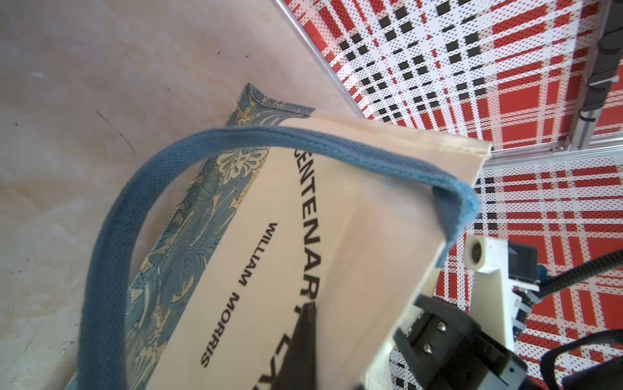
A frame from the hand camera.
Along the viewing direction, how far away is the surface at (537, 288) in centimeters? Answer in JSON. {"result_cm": 19.0}
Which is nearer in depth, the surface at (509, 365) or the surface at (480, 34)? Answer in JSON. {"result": "surface at (509, 365)"}
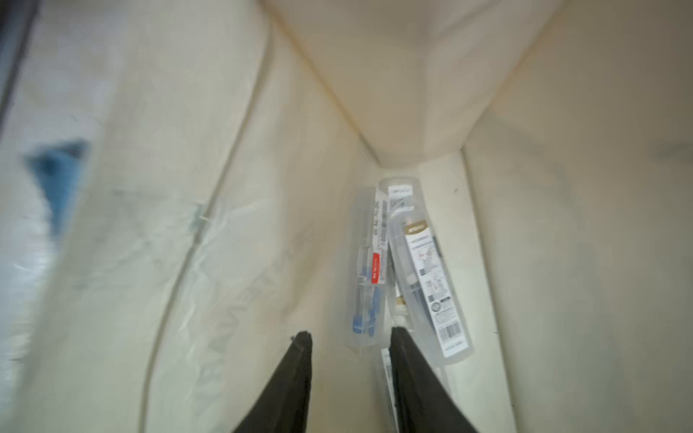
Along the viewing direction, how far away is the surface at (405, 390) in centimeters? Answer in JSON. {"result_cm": 7.6}
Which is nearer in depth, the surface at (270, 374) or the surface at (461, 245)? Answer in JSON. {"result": "surface at (270, 374)"}
